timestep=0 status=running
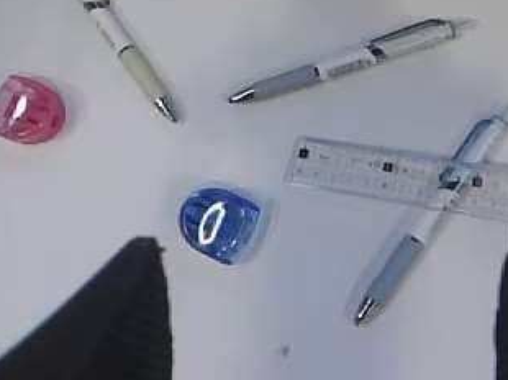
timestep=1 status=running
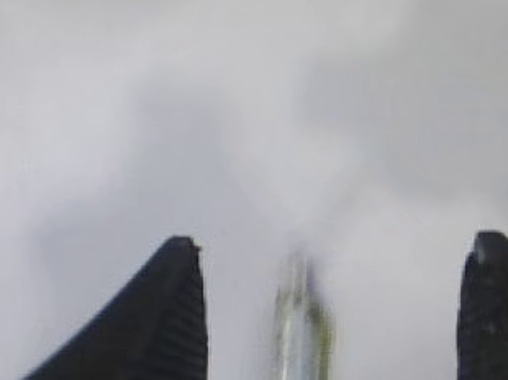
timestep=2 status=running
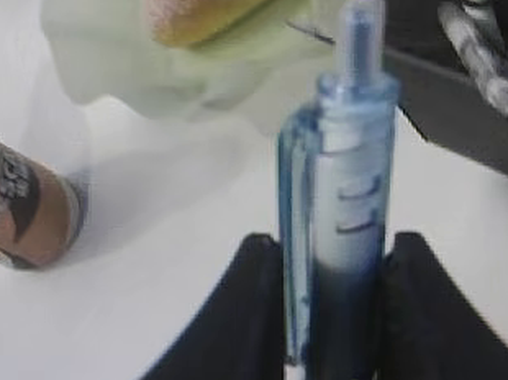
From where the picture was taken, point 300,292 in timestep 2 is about 112 mm away.
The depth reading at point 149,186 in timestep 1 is 261 mm.
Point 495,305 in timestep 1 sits 98 mm from the camera.
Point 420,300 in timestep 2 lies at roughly 96 mm from the camera.
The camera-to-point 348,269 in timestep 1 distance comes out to 241 mm.
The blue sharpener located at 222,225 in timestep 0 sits 445 mm from the camera.
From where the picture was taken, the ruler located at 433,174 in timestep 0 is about 441 mm away.
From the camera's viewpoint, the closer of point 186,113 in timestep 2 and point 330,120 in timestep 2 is point 330,120 in timestep 2.
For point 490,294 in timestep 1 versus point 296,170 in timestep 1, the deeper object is point 296,170 in timestep 1.
